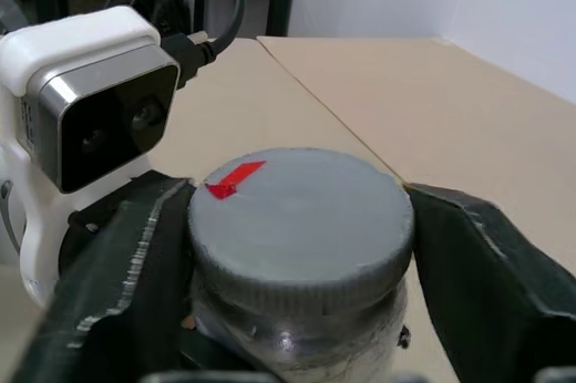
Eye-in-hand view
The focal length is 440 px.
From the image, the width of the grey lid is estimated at 4.2 centimeters.
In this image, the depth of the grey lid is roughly 8.9 centimeters.
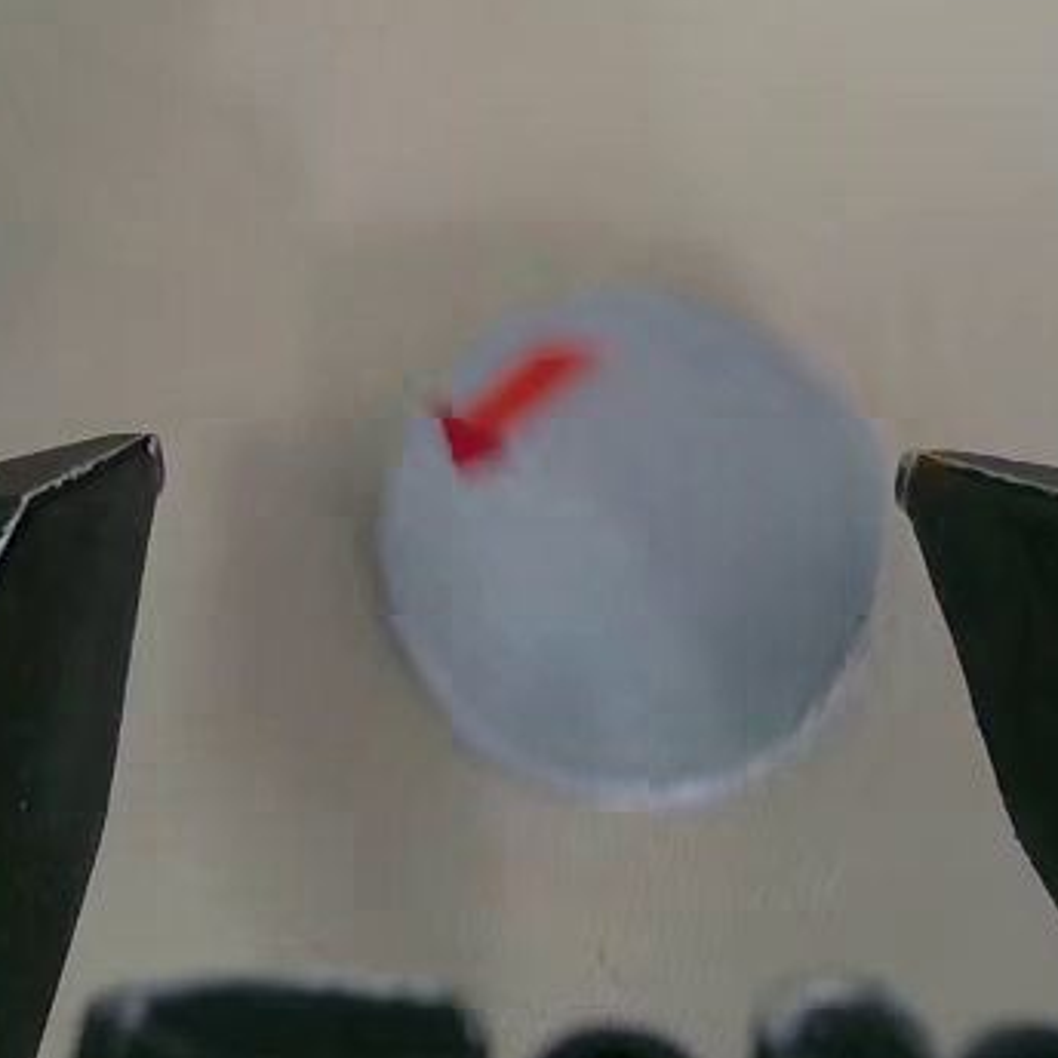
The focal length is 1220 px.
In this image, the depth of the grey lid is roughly 11.4 centimeters.
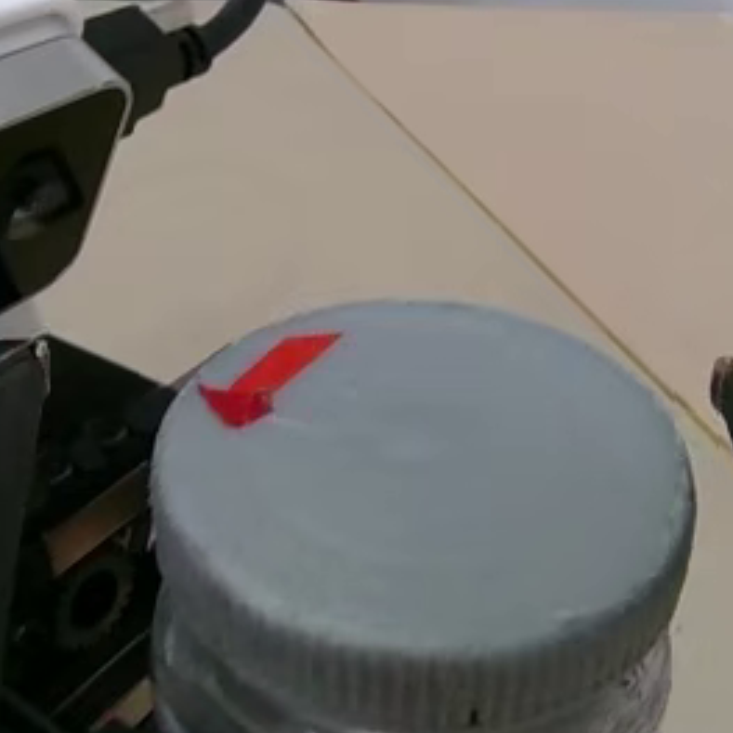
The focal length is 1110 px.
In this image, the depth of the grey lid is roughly 8.2 centimeters.
